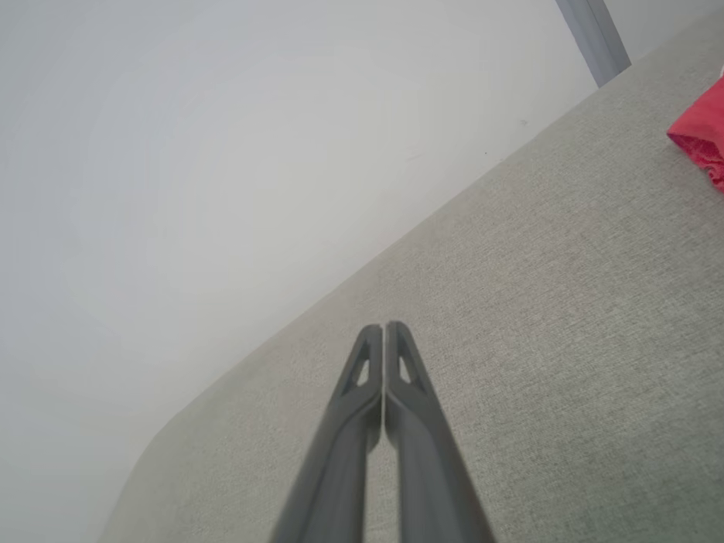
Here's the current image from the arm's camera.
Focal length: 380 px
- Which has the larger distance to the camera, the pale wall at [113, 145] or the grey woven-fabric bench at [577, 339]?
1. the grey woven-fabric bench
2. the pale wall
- 2
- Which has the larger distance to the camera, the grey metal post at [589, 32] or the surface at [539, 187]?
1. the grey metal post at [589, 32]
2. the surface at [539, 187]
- 1
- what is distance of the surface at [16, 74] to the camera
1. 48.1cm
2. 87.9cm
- 1
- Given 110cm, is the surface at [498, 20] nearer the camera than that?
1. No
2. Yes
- 2
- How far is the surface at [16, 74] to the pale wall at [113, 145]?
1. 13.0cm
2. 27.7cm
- 1
